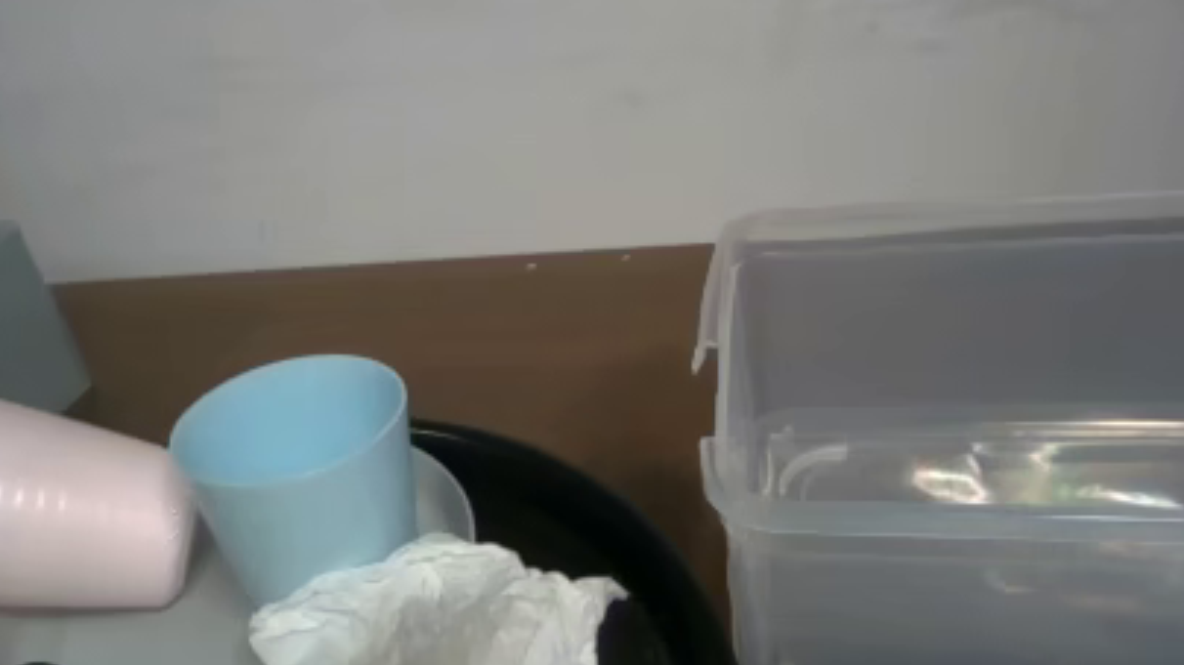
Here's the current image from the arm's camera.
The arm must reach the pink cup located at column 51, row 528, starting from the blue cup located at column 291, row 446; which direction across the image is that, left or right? Left
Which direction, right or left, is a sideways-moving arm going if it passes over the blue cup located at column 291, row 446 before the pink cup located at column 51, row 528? Left
